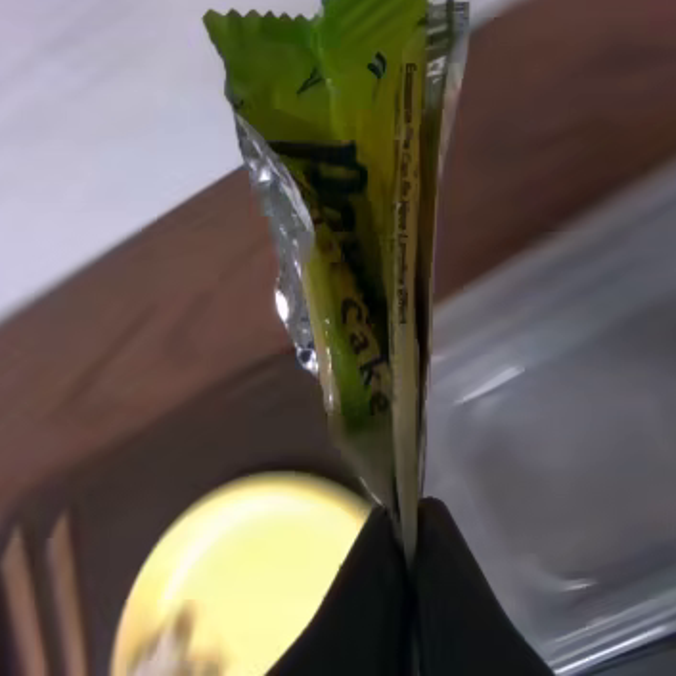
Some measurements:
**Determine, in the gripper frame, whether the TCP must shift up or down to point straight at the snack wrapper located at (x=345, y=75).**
Up.

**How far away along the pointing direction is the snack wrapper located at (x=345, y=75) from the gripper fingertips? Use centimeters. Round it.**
3 centimeters.

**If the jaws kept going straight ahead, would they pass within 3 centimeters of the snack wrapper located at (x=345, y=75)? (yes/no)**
No.

